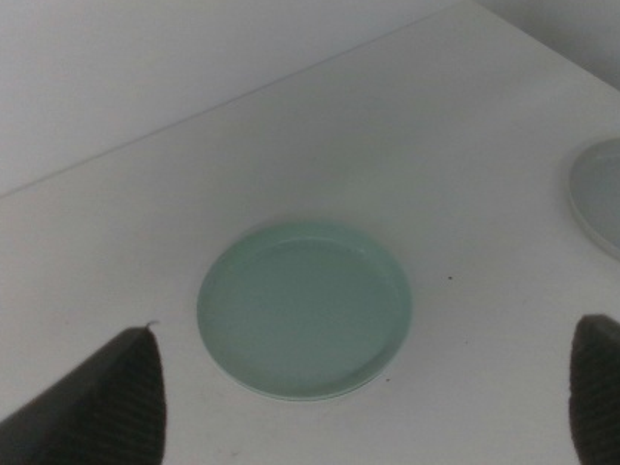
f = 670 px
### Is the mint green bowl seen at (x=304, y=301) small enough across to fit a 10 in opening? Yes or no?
yes

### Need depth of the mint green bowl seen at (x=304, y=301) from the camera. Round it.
0.59 m

